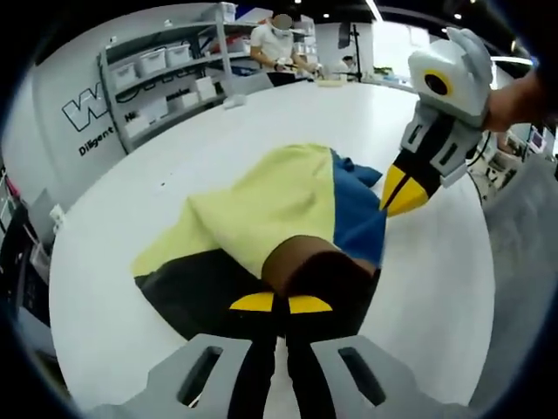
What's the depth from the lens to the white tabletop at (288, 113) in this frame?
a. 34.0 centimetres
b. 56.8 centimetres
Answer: b. 56.8 centimetres
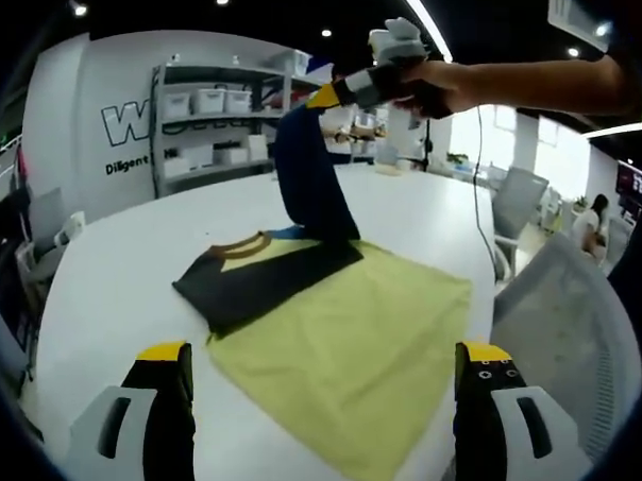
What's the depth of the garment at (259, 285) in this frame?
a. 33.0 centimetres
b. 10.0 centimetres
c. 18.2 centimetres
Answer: a. 33.0 centimetres
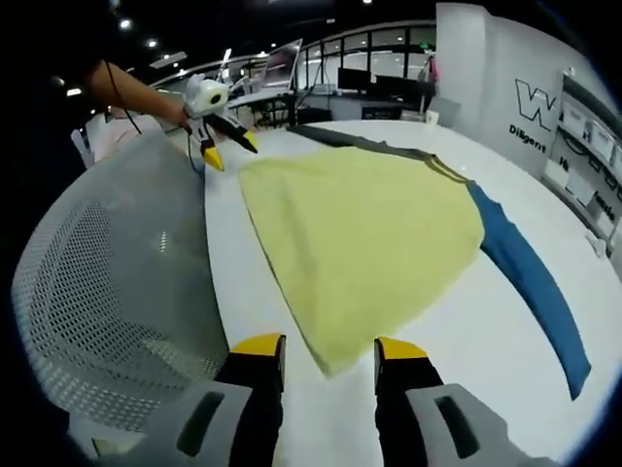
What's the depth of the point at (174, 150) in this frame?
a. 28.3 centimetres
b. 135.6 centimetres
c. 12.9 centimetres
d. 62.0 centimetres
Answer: a. 28.3 centimetres
